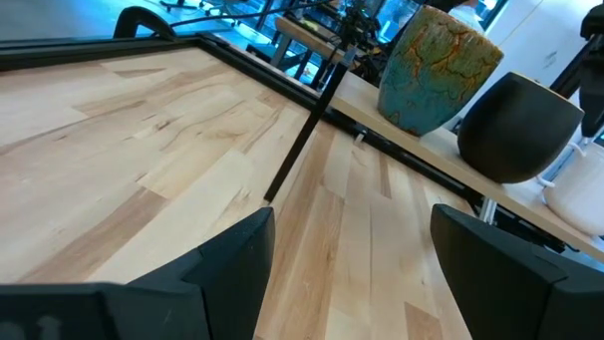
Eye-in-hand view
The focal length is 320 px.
Is the white mug positioned less than 40 inches from the arm's fingertips? Reply YES or NO.
YES
